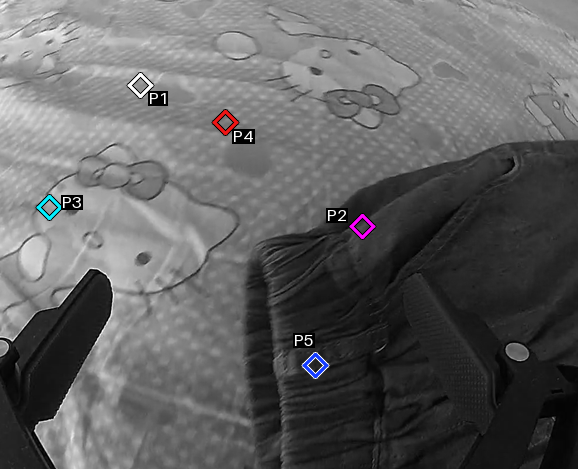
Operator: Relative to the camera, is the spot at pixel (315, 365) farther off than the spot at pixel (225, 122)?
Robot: No
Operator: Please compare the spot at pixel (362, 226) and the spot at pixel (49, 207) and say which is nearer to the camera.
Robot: spot at pixel (362, 226)
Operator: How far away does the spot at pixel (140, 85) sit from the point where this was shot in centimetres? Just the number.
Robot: 18.8
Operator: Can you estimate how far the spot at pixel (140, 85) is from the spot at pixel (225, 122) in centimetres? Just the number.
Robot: 6.3
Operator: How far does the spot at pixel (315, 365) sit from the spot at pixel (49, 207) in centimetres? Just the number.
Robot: 14.6
